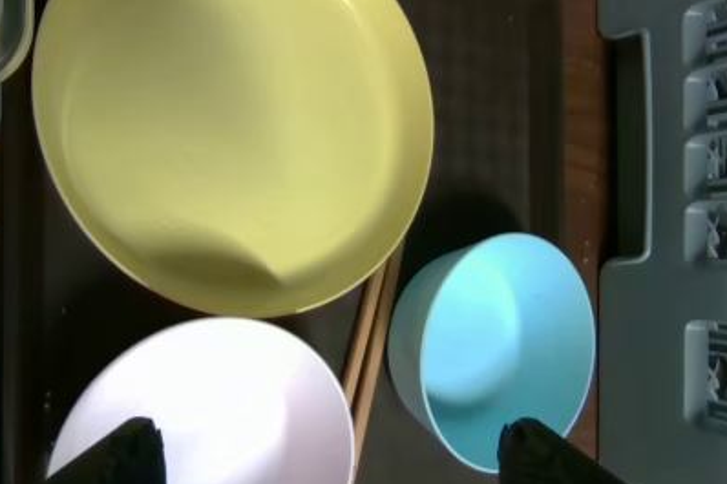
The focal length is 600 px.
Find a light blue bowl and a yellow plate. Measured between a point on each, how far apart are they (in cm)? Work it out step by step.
Light blue bowl: at (494, 333), depth ≈ 35.4 cm
Yellow plate: at (234, 90), depth ≈ 27.5 cm
Gap across the image ≈ 18.9 cm
Depth gap = 35.4 − 27.5 = 7.9 cm
Straight-line distance = √(gap across the image² + depth gap²) = √(18.9² + 7.9²) = 20.5 cm
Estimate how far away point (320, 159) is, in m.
0.296
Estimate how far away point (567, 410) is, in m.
0.323
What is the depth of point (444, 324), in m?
0.335
